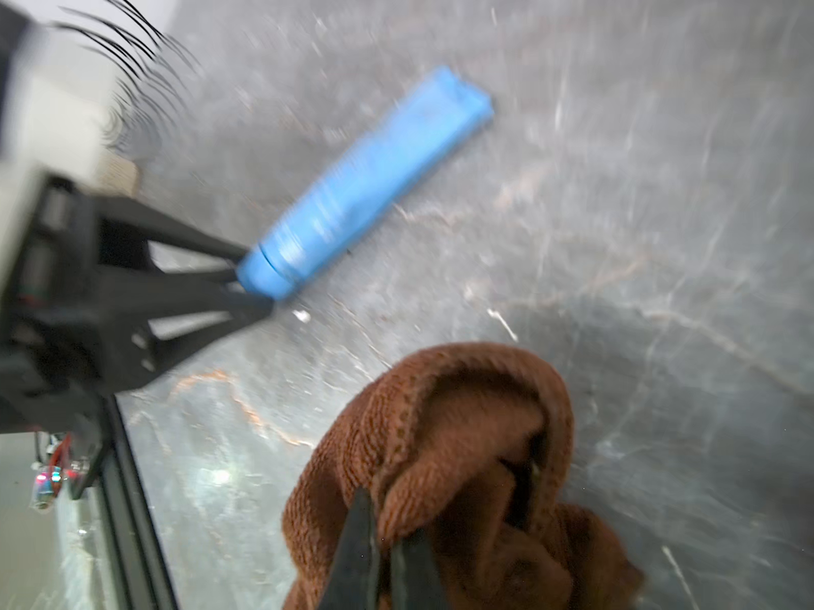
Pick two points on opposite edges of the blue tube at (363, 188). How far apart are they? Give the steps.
True span ≈ 3.3 cm
Edges: (338, 161), (384, 211)
Span in the image = √((384 - 338)² + (211 - 161)²) = 68 px
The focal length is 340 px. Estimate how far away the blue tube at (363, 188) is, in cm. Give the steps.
Distance = focal length × true span / span in the image = 340 × 3.3 / 68 = 16.5 cm
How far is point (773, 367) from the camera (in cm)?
9.4
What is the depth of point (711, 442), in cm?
9.8
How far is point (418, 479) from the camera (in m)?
0.07
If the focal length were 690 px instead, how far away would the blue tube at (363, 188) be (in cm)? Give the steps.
Distance = focal length × true span / span in the image = 690 × 3.3 / 68 = 33.5 cm
